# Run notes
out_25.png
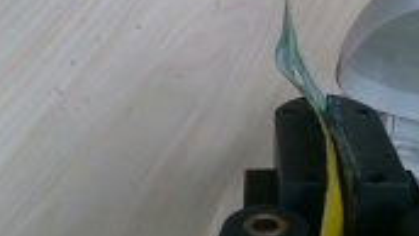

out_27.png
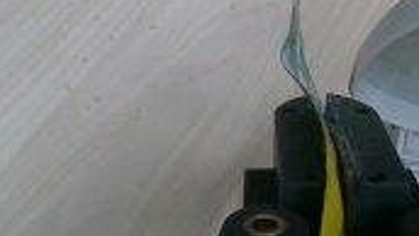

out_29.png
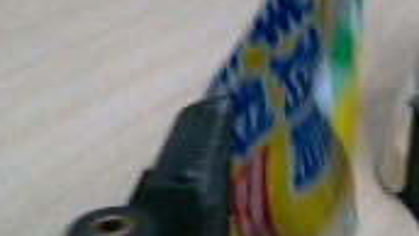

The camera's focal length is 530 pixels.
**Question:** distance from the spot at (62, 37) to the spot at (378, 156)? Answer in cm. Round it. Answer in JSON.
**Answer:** {"value_cm": 23}

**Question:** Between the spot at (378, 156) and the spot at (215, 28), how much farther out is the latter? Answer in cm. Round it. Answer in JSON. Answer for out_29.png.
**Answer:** {"value_cm": 9}

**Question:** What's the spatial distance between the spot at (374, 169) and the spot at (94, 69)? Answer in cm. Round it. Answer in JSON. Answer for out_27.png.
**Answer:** {"value_cm": 22}

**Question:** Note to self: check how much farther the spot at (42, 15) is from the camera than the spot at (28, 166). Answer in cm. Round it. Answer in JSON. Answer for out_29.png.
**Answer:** {"value_cm": 11}

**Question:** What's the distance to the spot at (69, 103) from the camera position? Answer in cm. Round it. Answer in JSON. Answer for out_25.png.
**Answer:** {"value_cm": 28}

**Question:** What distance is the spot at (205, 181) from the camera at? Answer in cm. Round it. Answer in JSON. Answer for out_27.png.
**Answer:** {"value_cm": 27}

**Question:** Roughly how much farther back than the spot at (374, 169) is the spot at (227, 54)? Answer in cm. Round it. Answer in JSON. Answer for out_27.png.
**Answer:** {"value_cm": 21}

